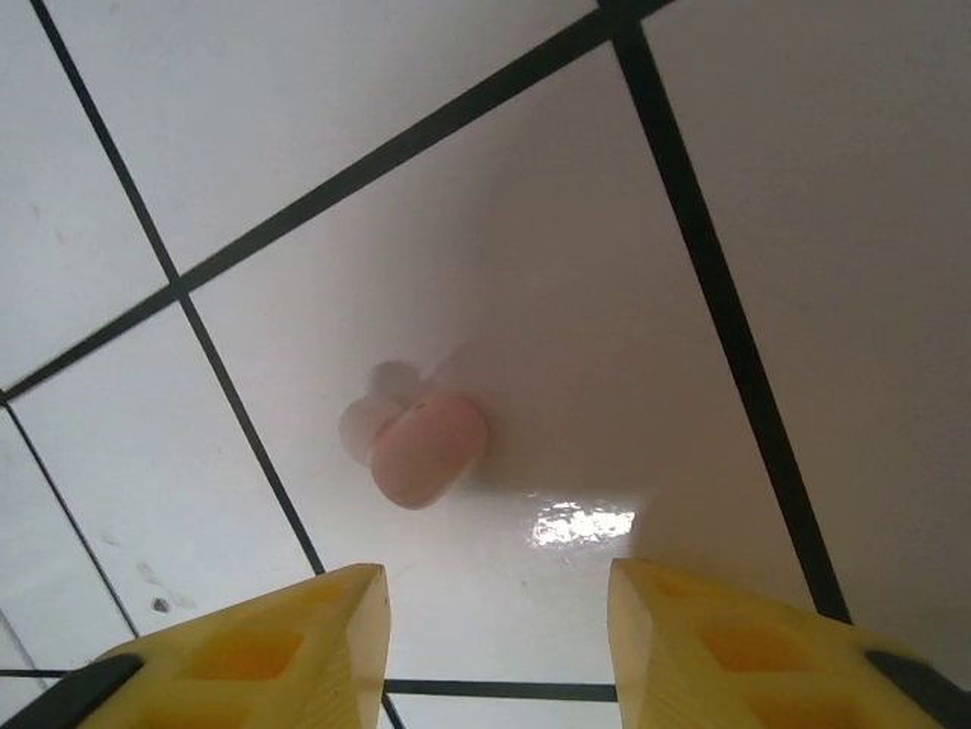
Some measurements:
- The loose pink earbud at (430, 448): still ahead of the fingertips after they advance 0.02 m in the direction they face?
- no
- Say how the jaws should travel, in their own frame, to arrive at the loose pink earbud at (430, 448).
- left by 11 mm, up by 20 mm and forward by 10 mm
